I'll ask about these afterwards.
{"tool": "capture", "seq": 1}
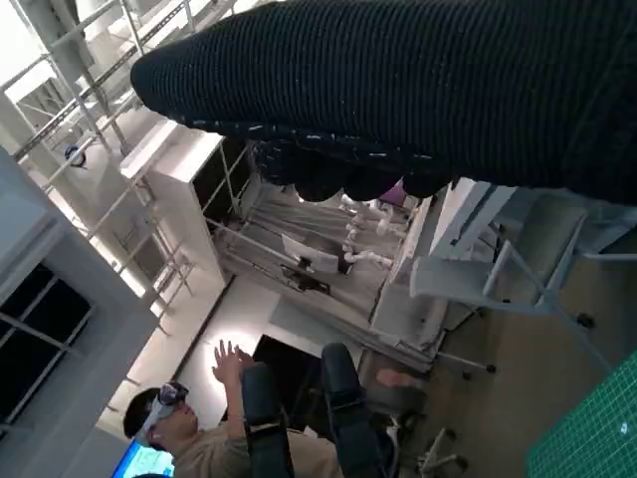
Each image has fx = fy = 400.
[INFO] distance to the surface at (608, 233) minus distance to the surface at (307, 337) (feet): -9.4
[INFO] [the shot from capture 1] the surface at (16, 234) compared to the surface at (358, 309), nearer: surface at (16, 234)
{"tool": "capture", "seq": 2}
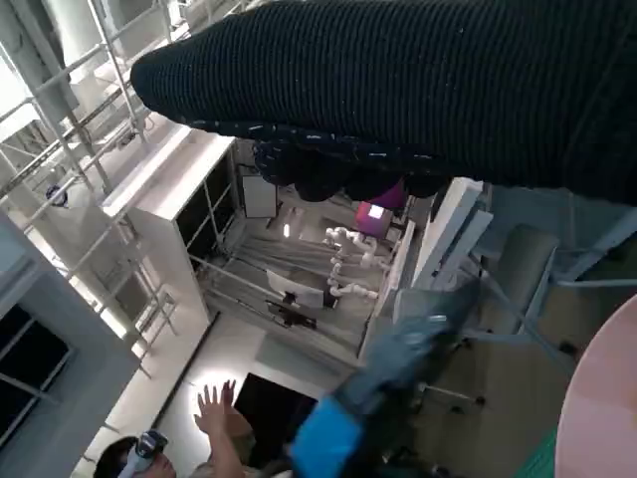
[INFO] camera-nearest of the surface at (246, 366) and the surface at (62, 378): surface at (62, 378)
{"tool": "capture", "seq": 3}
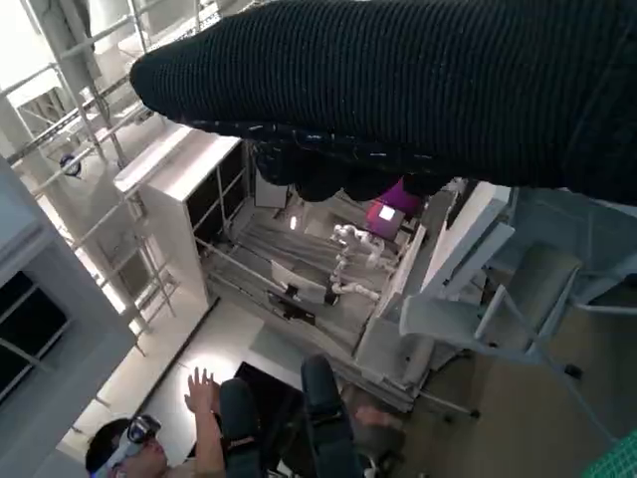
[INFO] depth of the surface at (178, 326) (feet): 15.1
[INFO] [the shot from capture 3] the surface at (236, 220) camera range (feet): 17.7
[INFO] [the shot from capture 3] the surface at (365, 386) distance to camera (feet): 14.1
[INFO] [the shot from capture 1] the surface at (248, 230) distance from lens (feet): 17.2
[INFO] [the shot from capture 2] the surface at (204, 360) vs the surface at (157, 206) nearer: surface at (157, 206)
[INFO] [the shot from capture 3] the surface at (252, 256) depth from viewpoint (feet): 17.0
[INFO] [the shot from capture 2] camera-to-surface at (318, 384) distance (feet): 14.8
